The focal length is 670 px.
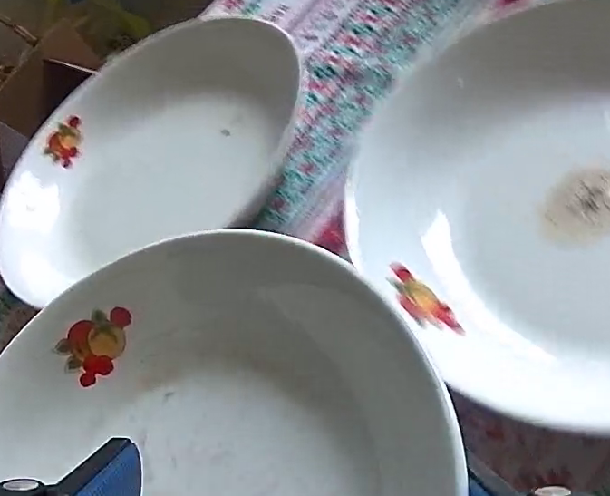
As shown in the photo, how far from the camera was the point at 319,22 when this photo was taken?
1.205ft

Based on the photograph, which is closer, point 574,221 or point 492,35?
point 574,221

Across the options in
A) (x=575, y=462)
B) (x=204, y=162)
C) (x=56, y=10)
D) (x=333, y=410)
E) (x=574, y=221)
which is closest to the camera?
(x=333, y=410)

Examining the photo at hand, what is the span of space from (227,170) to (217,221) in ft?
0.102

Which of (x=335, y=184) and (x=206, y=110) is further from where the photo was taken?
(x=206, y=110)

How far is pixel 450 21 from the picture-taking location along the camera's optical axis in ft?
1.061

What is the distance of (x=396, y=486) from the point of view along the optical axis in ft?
0.442

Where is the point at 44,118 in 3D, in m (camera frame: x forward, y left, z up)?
(1.111, 0.454, 0.233)

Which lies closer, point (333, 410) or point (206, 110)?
point (333, 410)

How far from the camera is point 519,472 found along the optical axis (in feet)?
0.632

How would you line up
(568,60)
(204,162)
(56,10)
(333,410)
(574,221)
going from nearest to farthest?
(333,410) < (574,221) < (568,60) < (204,162) < (56,10)

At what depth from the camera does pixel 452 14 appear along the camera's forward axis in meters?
0.326

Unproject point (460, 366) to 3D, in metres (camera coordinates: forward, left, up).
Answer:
(0.192, -0.046, -0.034)

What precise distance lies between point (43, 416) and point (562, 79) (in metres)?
0.232

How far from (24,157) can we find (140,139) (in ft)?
0.223

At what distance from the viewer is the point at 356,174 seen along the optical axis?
0.243 m

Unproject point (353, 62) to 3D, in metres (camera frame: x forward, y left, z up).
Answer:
(0.334, -0.025, 0.095)

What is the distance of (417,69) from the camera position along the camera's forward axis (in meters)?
0.261

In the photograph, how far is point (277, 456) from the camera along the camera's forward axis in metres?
0.160

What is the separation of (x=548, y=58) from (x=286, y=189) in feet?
0.420

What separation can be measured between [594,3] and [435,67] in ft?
0.241

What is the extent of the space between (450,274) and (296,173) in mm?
99

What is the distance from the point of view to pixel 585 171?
0.794 feet
